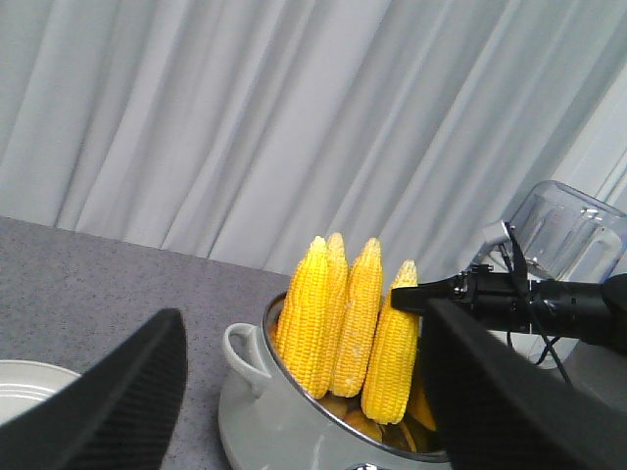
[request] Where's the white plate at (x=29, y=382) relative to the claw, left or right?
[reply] left
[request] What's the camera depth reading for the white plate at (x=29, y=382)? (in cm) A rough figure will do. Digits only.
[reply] 44
